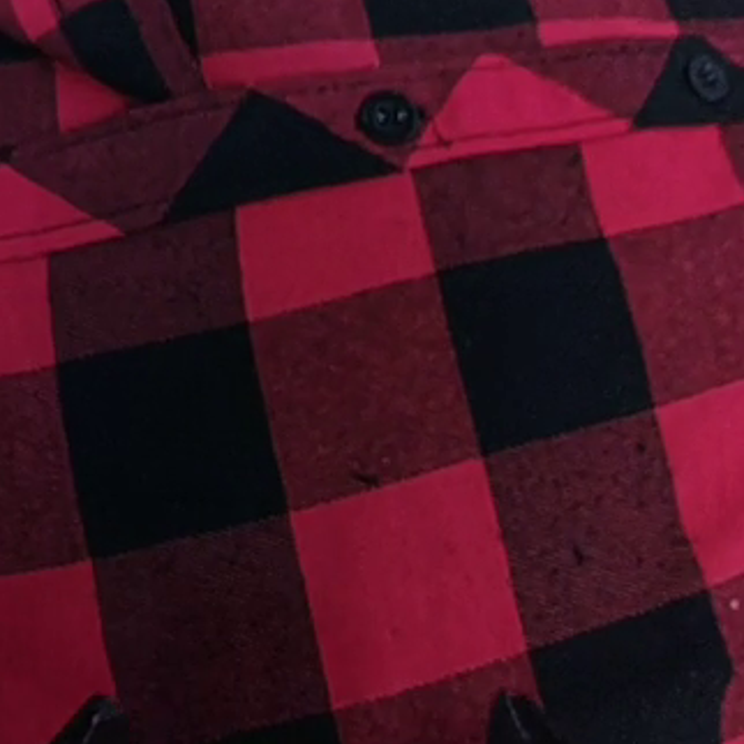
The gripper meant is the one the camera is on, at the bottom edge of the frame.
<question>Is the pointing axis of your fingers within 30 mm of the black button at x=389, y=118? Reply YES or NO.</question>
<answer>NO</answer>
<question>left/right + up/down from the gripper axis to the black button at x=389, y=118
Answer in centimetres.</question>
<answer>right: 1.7 cm, up: 5.8 cm</answer>
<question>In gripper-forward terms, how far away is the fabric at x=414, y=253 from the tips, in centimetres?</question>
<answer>8.8 cm</answer>
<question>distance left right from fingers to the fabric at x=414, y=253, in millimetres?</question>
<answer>right: 21 mm</answer>
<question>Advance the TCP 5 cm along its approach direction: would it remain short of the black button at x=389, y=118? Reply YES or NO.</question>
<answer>YES</answer>
